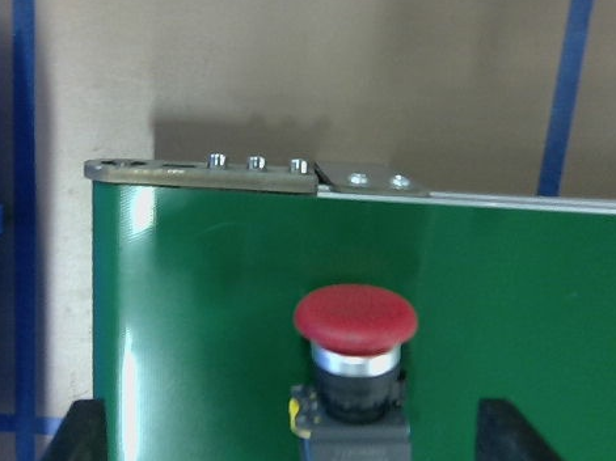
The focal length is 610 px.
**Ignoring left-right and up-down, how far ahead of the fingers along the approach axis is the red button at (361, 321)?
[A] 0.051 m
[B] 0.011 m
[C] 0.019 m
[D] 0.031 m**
A

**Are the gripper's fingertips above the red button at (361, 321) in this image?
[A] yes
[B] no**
B

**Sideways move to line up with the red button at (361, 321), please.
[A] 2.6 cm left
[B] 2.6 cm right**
B

